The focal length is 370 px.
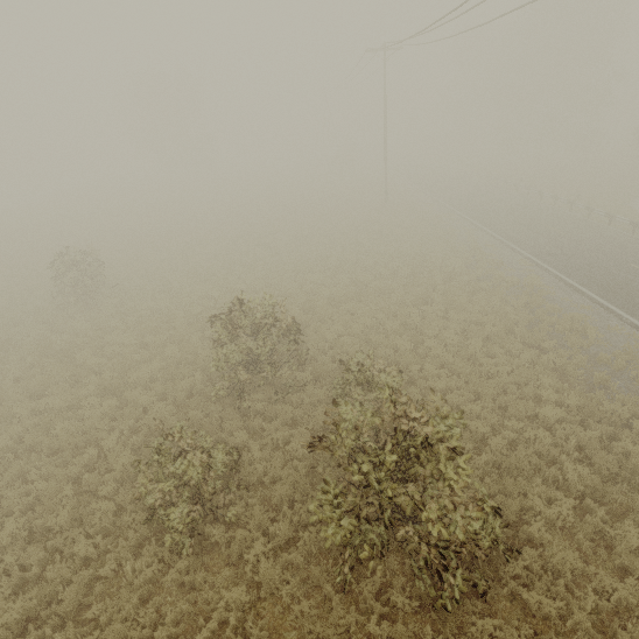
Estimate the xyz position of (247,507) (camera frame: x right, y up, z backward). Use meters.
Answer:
(-1.68, -4.42, -8.92)

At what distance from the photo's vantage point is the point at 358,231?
26677 mm

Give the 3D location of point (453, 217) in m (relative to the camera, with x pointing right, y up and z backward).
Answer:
(10.49, 8.02, -28.81)

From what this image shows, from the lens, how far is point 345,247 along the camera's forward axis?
78.4 ft

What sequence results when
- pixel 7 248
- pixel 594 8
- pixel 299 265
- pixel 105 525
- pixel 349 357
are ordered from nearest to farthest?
pixel 105 525, pixel 349 357, pixel 299 265, pixel 7 248, pixel 594 8

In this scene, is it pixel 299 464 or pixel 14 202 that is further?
pixel 14 202

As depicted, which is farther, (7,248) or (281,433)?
(7,248)

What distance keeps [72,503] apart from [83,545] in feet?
4.95

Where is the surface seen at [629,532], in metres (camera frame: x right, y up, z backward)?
(6.15, -4.21, -7.35)

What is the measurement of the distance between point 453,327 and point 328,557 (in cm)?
956

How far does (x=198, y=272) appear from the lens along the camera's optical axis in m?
22.3

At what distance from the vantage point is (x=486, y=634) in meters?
6.07

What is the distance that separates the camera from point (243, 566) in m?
7.78

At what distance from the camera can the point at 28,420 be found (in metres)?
11.6

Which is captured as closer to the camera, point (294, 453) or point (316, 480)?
point (316, 480)

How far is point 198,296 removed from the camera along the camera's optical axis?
1785 centimetres

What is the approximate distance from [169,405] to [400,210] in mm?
25462

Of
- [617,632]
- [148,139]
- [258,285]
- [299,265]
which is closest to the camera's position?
[617,632]

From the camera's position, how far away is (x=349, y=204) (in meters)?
34.4
